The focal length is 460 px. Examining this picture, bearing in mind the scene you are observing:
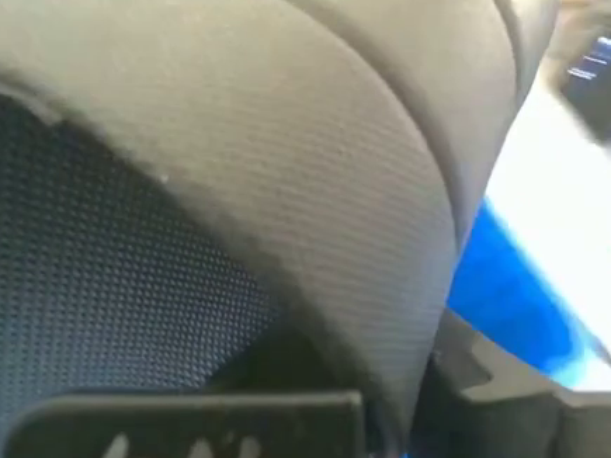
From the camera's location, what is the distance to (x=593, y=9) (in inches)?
100.20

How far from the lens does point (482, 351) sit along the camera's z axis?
6.8 cm

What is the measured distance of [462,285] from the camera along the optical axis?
49.6cm

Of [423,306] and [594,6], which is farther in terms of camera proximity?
[594,6]

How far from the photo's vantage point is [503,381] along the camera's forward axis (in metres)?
0.06

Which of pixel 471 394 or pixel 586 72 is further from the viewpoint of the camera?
pixel 586 72

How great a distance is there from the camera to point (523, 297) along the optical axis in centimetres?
44.6

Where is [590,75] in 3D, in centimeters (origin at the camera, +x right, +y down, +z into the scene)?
(161.5, -87.1, 245.1)

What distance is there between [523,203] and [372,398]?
223.0 centimetres

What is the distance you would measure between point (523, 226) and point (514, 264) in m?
1.69

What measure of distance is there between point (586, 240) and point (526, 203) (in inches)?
13.56

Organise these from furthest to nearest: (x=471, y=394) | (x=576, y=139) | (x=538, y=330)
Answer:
(x=576, y=139)
(x=538, y=330)
(x=471, y=394)

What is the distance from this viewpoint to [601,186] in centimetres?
231.5

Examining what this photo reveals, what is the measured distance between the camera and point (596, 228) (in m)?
2.12

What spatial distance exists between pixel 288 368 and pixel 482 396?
2.6cm

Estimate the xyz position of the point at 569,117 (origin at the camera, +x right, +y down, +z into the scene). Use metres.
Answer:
(1.558, -0.659, 2.565)

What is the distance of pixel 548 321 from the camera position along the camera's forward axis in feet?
1.38
